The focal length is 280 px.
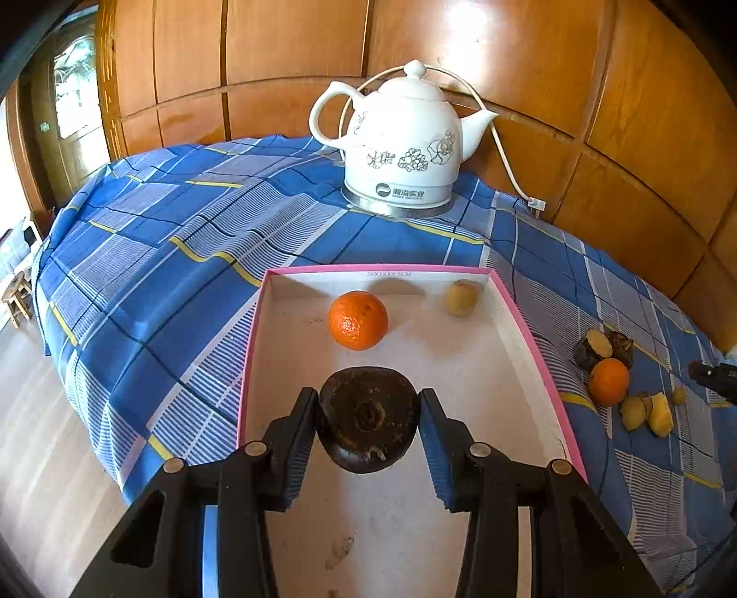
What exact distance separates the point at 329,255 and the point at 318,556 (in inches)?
9.56

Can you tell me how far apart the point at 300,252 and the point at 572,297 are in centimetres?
30.8

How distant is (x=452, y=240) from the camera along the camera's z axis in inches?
11.50

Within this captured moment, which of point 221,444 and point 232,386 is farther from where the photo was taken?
point 232,386

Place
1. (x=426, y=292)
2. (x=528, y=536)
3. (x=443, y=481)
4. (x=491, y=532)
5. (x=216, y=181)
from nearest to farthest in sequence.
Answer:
(x=491, y=532) → (x=443, y=481) → (x=528, y=536) → (x=426, y=292) → (x=216, y=181)

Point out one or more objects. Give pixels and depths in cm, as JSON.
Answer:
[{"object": "dark brown round fruit", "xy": [367, 430], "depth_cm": 10.0}, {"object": "pink-rimmed white box", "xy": [526, 337], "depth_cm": 18.1}]

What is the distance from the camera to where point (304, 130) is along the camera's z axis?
1.629 ft

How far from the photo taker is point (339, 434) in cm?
9.7

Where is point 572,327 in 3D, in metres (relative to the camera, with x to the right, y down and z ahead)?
(0.216, 0.007, 0.239)

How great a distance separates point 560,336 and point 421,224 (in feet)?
0.641

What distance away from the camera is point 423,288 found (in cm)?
22.9

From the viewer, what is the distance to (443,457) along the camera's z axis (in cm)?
7.3

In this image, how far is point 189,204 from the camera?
333 mm

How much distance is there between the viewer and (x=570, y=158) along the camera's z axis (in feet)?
1.055

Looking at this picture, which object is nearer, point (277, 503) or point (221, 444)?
point (277, 503)

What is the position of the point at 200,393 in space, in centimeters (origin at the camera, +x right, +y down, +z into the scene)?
(-11.2, 4.9, 16.3)

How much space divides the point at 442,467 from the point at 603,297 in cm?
37.4

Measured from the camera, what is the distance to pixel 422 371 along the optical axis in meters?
0.188
